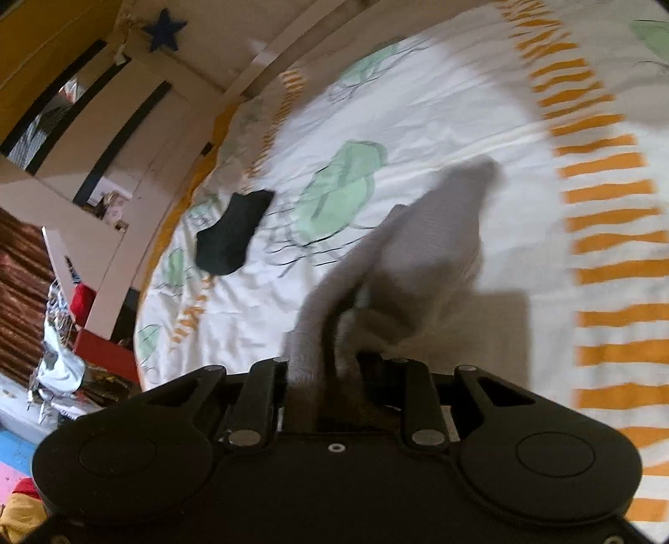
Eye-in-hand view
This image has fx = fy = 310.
[request] depth of pixel (401, 194)
[reply] Roughly 15.9in
[request] Locate a patterned bed sheet with one point.
[reply] (418, 104)
[request] Tell me the distance from the viewpoint to pixel (523, 365).
[reply] Roughly 7.4in
[request] Depth check: is pixel (593, 311) in front of the black garment from the camera's point of view? Write 1 for yes and 0 for no.
[reply] 1
